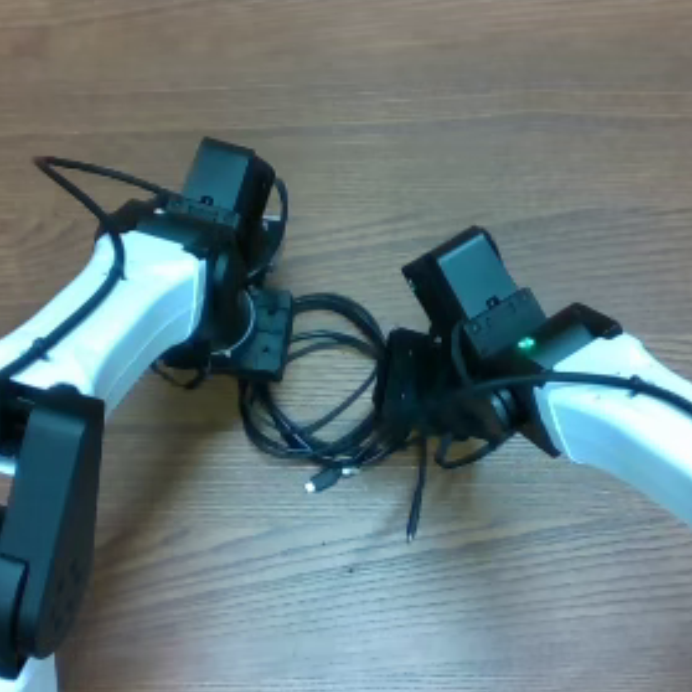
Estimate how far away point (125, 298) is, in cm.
59.5
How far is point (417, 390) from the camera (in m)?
0.806
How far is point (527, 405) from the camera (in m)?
0.644
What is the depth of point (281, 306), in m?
0.854
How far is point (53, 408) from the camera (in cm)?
49.4
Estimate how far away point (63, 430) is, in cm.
48.7
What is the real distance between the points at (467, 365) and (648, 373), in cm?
16.9
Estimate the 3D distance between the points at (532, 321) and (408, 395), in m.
0.133
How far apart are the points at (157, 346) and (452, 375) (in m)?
0.222
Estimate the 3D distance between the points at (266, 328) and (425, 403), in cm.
13.7
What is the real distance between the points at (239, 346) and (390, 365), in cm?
11.4
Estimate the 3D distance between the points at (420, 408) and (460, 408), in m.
0.051
